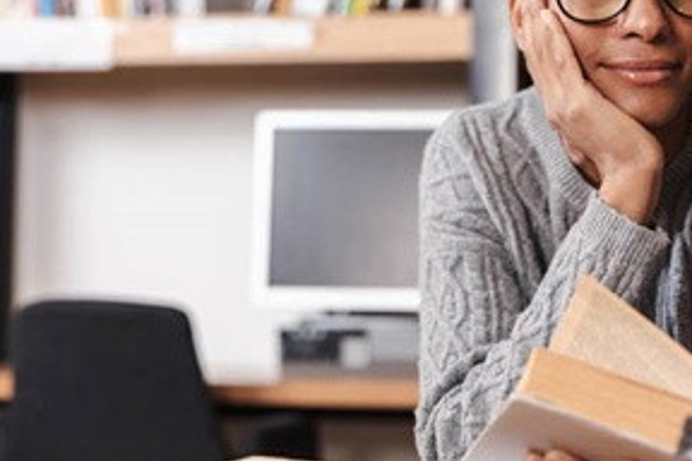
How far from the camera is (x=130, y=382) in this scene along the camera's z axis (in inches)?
104

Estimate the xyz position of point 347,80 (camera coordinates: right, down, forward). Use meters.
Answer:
(0.00, -0.30, 3.40)

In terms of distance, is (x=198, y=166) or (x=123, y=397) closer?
(x=123, y=397)

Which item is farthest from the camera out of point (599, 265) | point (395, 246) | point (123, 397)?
point (395, 246)

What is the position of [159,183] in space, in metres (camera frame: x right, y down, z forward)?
(-0.37, -0.09, 3.48)

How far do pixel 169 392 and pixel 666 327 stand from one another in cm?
123

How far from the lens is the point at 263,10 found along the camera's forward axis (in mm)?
3153

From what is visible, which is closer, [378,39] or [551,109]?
[551,109]

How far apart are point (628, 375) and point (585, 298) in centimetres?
5

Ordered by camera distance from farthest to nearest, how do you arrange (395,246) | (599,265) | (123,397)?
(395,246), (123,397), (599,265)

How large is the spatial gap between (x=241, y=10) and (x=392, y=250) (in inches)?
24.6

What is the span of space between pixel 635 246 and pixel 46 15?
6.70ft

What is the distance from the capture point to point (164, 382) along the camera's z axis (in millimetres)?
2634

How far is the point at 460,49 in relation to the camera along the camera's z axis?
2.99 meters

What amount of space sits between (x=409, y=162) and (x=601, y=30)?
165 cm

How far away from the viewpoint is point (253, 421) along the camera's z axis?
9.49 ft

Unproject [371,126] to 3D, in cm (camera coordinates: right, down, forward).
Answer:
(5, -19, 317)

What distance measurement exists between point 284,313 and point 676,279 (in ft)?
6.37

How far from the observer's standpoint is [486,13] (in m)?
2.98

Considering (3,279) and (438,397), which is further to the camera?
(3,279)

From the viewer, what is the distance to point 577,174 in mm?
1608

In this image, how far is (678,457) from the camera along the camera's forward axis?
865 millimetres

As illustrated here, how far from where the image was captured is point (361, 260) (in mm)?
3150
